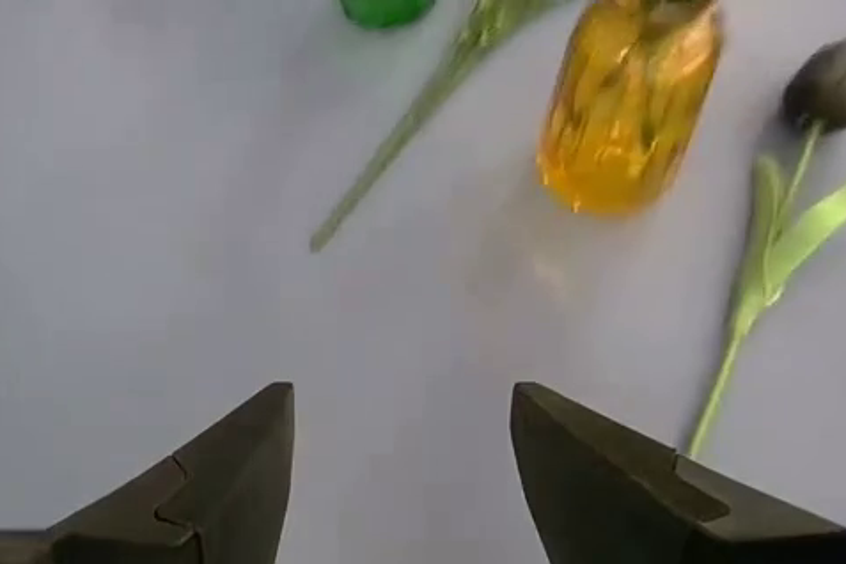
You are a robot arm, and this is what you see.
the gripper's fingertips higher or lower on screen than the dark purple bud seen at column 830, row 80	Lower.
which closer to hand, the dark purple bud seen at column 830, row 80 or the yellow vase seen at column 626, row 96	The yellow vase.
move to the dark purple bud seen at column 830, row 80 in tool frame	20.3 cm to the right / 6.3 cm up / 18.5 cm forward.
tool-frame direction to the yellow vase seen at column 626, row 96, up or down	Up.
